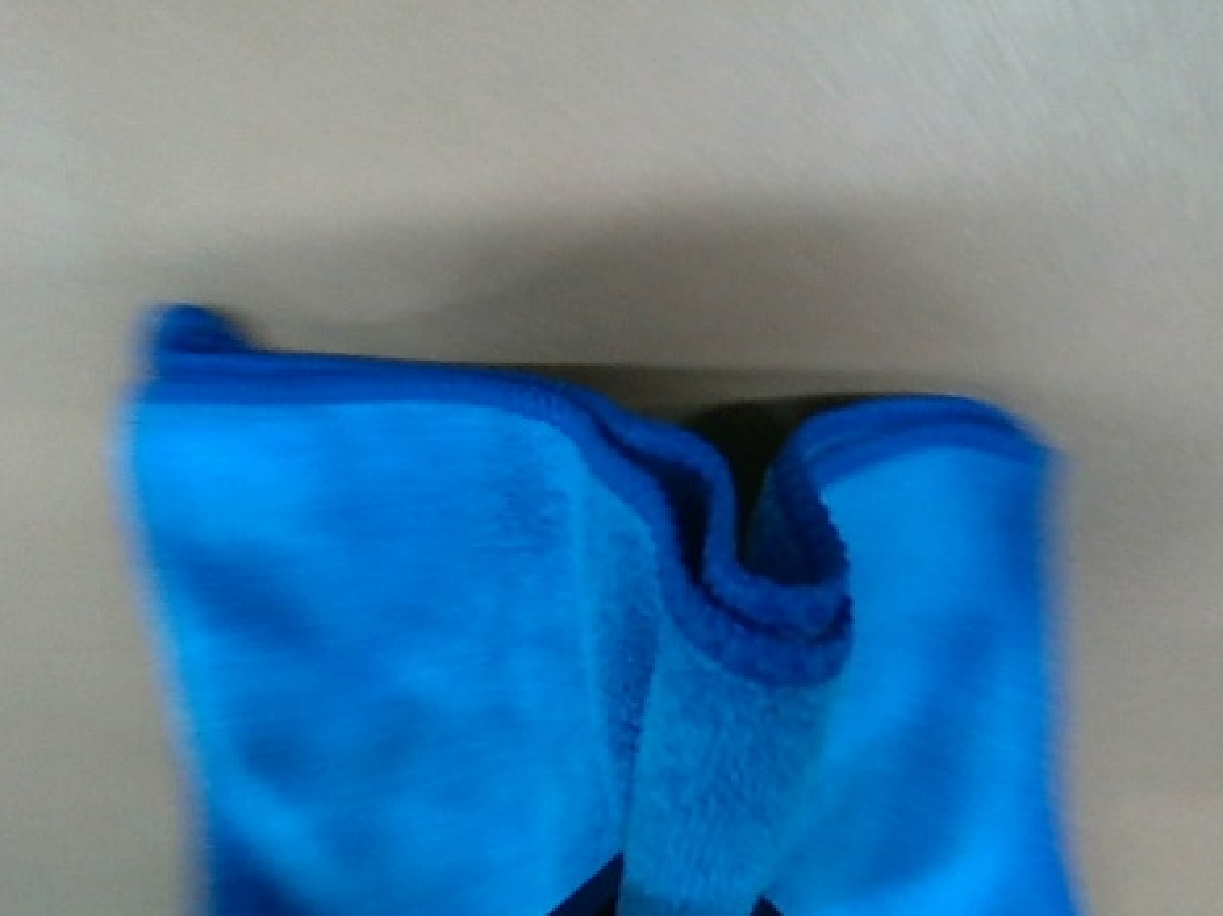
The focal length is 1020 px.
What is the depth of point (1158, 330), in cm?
17.2
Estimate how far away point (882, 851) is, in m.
0.193
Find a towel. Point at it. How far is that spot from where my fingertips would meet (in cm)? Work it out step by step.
Where the fingertips would meet: pixel (673, 896), depth ≈ 16.4 cm
Towel: pixel (485, 638), depth ≈ 18.6 cm
Ahead = object depth − fingertip depth = 18.6 − 16.4 = 2.2 cm
Right of the fingertips ≈ -3.6 cm
Down from the fingertips ≈ -3.9 cm
Straight-line distance = √(ahead² + right² + down²) = √(2.2² + (-3.6)² + (-3.9)²) = 5.7 cm
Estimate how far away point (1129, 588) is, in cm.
18.8
